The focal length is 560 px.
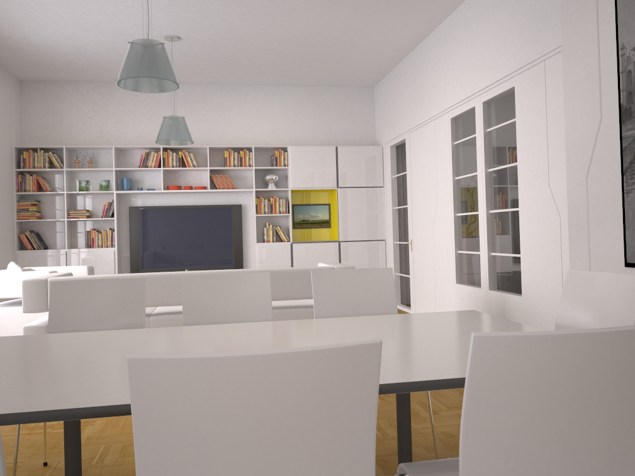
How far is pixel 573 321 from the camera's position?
246 centimetres

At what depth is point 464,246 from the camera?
6051mm

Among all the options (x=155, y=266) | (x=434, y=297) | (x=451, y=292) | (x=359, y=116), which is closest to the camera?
(x=451, y=292)

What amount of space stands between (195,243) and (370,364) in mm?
7580

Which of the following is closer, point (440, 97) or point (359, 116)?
point (440, 97)

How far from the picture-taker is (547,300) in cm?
448

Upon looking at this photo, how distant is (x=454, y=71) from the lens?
604cm

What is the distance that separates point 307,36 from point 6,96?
4241mm

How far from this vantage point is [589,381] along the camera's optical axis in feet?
3.82

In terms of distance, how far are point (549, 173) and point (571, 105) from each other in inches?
27.3

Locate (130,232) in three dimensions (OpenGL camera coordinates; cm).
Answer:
(-276, 8, -824)

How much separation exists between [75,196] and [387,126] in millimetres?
4760

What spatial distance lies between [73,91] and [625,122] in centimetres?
752

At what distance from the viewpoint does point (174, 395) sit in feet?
3.34

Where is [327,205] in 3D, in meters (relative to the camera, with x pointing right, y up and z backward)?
(0.16, 0.52, -8.84)

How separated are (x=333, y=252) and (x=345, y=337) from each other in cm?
638

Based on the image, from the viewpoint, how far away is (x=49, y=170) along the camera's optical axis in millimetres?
7854

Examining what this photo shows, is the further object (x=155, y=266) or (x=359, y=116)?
(x=359, y=116)

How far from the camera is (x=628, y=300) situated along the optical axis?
217 cm

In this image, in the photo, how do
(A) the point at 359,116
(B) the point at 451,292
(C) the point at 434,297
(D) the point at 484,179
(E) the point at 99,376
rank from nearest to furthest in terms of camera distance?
(E) the point at 99,376 < (D) the point at 484,179 < (B) the point at 451,292 < (C) the point at 434,297 < (A) the point at 359,116

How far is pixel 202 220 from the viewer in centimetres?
843

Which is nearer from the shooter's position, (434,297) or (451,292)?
(451,292)

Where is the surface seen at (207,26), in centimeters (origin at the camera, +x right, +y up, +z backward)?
(-124, 238, -621)
